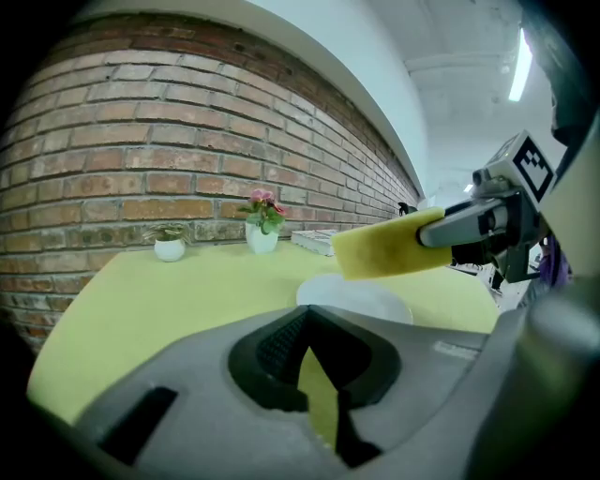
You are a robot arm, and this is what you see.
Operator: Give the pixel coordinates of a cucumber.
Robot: This image doesn't seem to have a cucumber in it.
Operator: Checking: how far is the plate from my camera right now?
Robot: Approximately 193 mm.
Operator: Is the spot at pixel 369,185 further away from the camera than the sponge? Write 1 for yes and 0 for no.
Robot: 1
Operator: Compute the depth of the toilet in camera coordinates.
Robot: I'd need a view that shows the toilet, and this one doesn't.
